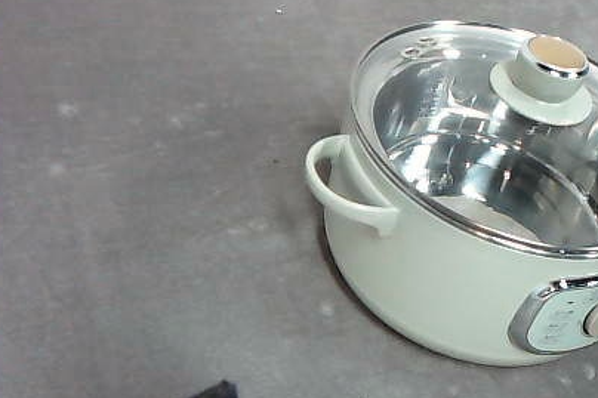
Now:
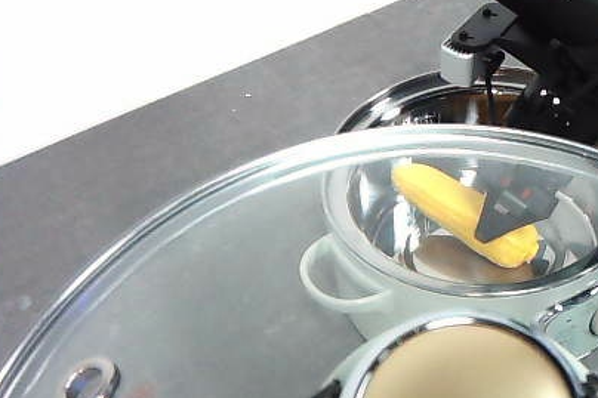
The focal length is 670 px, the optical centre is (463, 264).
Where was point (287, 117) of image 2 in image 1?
[313, 45]
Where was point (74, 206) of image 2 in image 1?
[61, 46]
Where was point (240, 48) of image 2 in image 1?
out of view
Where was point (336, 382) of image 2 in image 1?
moved
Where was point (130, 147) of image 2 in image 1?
[141, 13]
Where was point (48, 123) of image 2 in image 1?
out of view
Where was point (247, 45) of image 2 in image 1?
out of view
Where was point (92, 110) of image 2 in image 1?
out of view
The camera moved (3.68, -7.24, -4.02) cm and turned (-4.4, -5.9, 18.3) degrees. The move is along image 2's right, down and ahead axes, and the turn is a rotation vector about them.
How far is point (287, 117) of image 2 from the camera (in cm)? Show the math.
Match in image 1: (313, 45)
Lens distortion: small
Corrected for the turn = (313, 45) rotated by (4.4, 5.9, -18.3) degrees = (311, 41)
Shift in y = 41 - 117 = -76 px
Pixels from centre = 41 - 264 = -223 px
Depth = (focal length * move down - pixels from centre * move ahead) / shift = (670 * (-7.24) - (-223) * (-4.02)) / (-76) = (-4850.8 - 896.46) / (-76) = -5747.26 / (-76) = 75.6 cm
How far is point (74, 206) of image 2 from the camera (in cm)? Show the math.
Match in image 1: (61, 46)
Lens distortion: small
Corrected for the turn = (61, 46) rotated by (4.4, 5.9, -18.3) degrees = (89, 126)
Shift in y = 126 - 206 = -80 px
Pixels from centre = 126 - 264 = -138 px
Depth = (focal length * move down - pixels from centre * move ahead) / shift = (670 * (-7.24) - (-138) * (-4.02)) / (-80) = (-4850.8 - 554.76) / (-80) = -5405.56 / (-80) = 67.6 cm
